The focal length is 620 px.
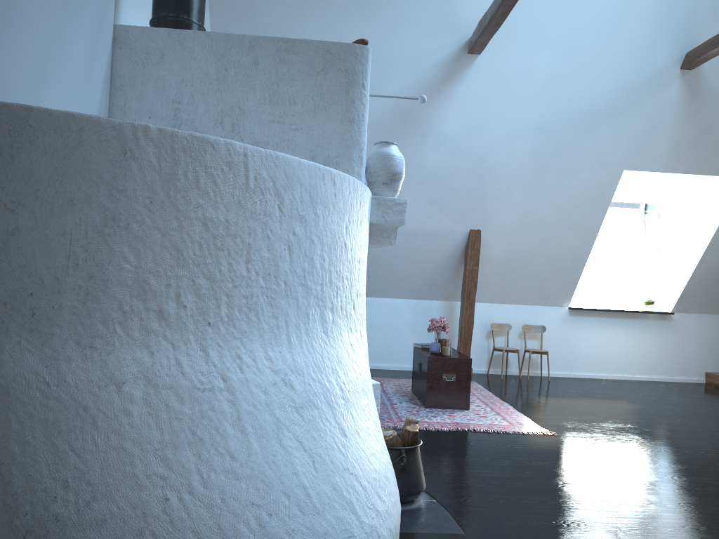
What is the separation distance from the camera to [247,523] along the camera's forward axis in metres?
1.59

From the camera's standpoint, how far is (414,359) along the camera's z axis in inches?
264

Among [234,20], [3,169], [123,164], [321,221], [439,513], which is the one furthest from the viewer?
[234,20]

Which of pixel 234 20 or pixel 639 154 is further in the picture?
pixel 639 154

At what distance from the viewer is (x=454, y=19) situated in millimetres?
5996

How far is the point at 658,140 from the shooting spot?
6.86m

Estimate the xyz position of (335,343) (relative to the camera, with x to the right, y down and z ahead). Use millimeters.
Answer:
(-86, 270, 2265)

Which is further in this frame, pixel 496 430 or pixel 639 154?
pixel 639 154

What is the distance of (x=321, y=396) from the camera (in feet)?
6.67

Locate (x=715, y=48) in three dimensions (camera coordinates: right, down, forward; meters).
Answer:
(3.30, -2.05, 5.78)

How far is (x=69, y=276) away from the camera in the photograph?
162cm

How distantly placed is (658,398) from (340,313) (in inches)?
237

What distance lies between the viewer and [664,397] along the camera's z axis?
721cm

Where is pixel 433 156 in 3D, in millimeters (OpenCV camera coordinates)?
(827, -1266, 6950)

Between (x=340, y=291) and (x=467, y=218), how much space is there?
538 cm

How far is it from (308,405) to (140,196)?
81cm

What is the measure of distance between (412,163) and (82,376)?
577 centimetres

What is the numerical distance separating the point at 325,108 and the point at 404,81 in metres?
3.71

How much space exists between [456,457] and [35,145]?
137 inches

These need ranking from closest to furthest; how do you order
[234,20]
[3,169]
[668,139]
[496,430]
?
[3,169], [496,430], [234,20], [668,139]

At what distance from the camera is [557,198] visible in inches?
289

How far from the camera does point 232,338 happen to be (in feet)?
6.10

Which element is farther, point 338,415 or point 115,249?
point 338,415
